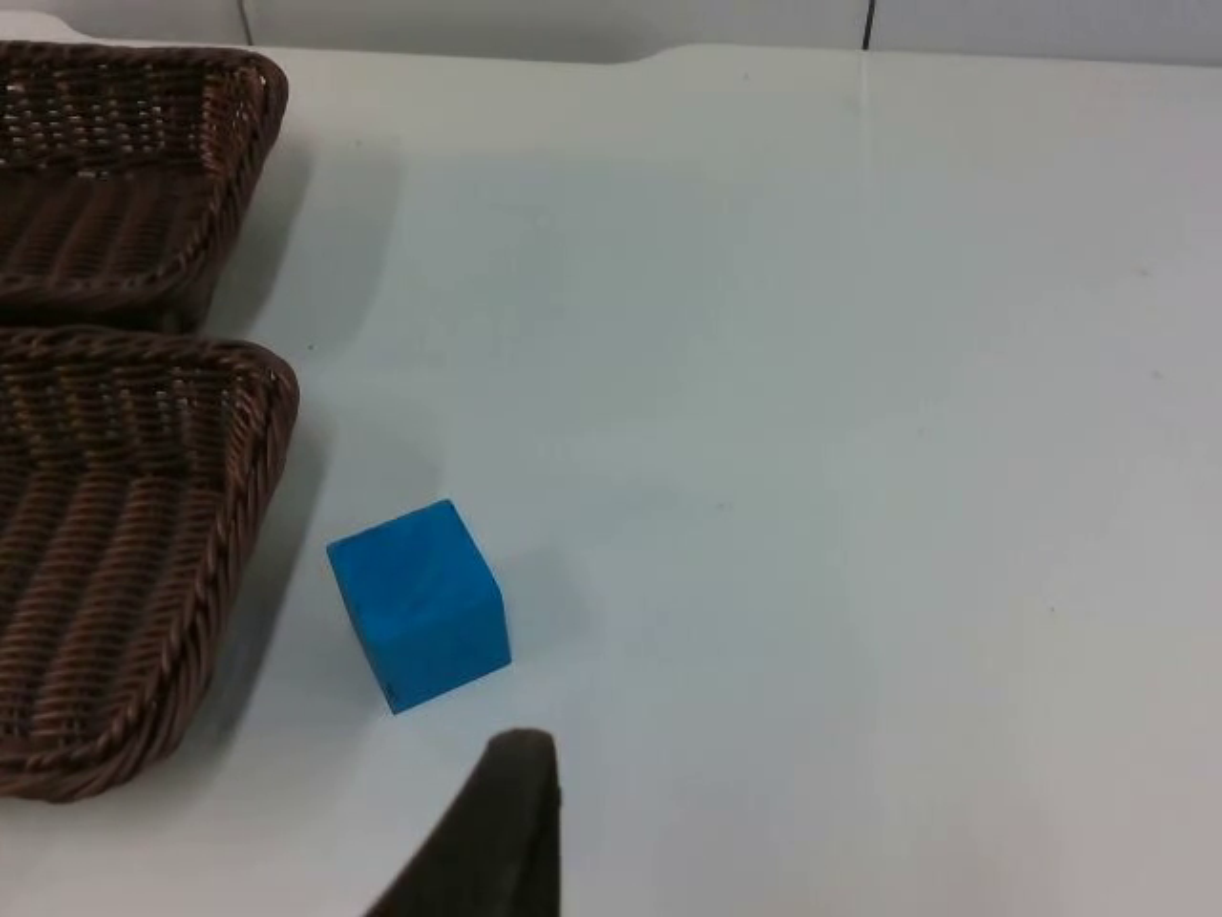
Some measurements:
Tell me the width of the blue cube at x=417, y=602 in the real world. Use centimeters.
Probably around 5.1cm.
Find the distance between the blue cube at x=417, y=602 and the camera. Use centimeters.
Estimated at 40.7cm.
